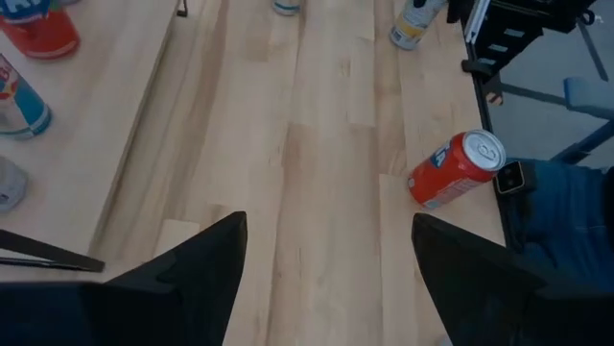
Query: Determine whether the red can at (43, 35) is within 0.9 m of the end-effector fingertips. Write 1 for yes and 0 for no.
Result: 1
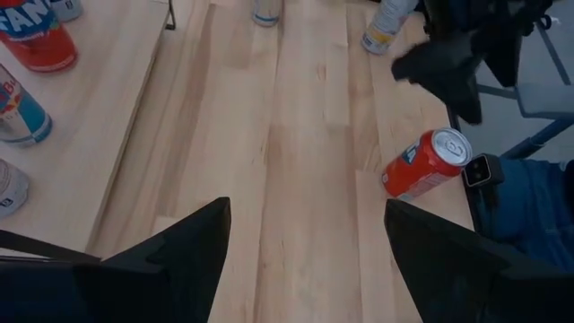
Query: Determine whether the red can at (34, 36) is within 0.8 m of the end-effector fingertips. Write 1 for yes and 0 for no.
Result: 1
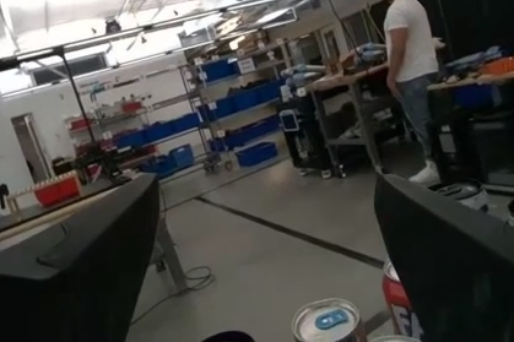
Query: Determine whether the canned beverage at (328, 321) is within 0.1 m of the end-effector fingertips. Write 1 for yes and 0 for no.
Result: 0
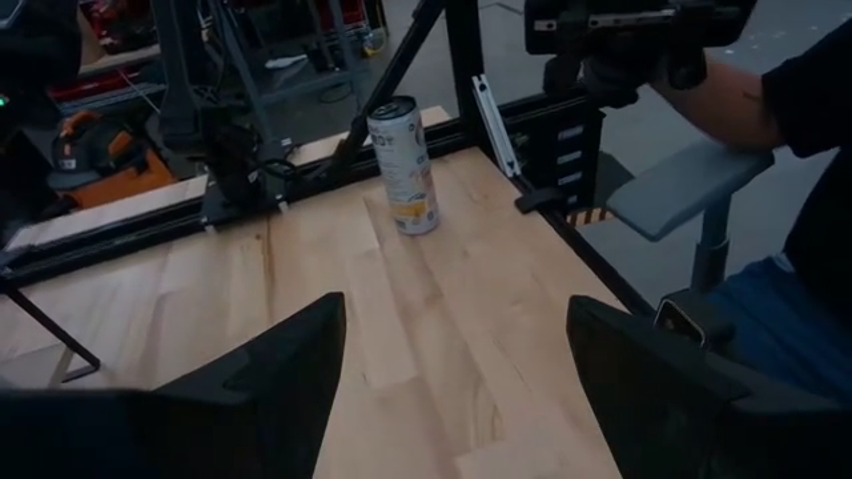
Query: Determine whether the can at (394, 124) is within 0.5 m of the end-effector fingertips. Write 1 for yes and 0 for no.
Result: 1
